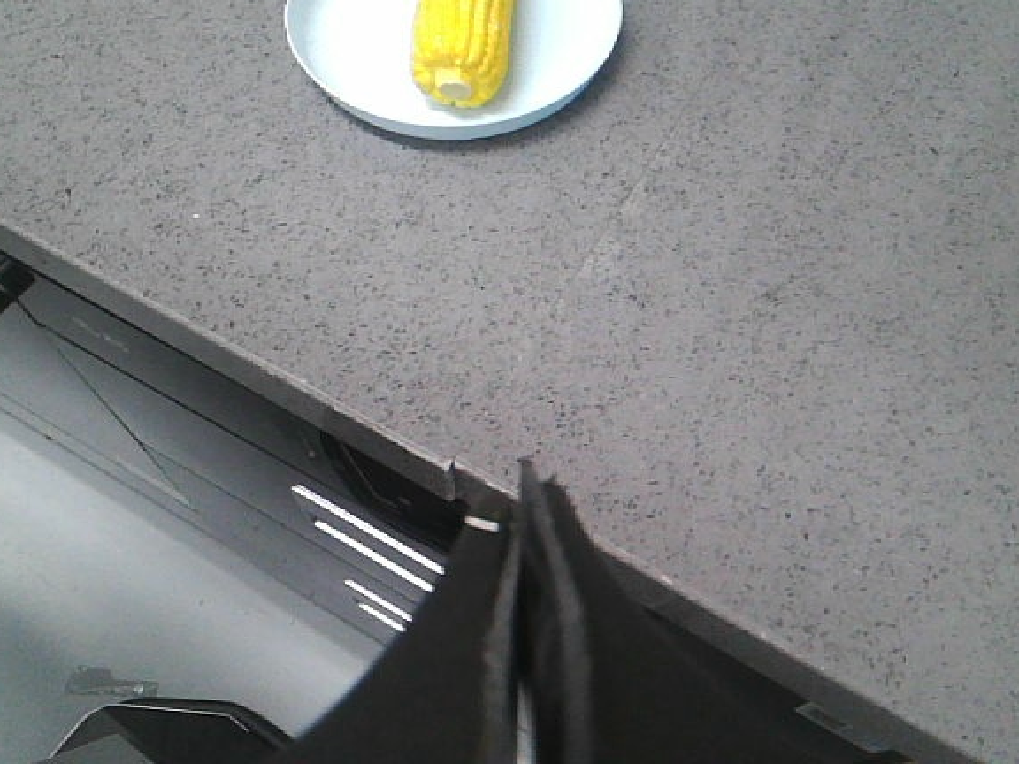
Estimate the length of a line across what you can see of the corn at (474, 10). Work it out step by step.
Physical span ~ 5.0 cm
Edge pixels: (417, 3), (514, 15)
Span in pixels = sqrt((514 - 417)**2 + (15 - 3)**2) = 98 px
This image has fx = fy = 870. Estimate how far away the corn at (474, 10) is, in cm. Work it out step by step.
Distance from the camera = focal length * physical span / span in pixels = 870 * 5.0 / 98 = 44.4 cm
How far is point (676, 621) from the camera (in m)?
0.352
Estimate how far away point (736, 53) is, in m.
0.491
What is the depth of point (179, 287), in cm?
40.3
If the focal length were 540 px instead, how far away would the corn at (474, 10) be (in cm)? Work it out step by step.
Distance from the camera = focal length * physical span / span in pixels = 540 * 5.0 / 98 = 27.6 cm
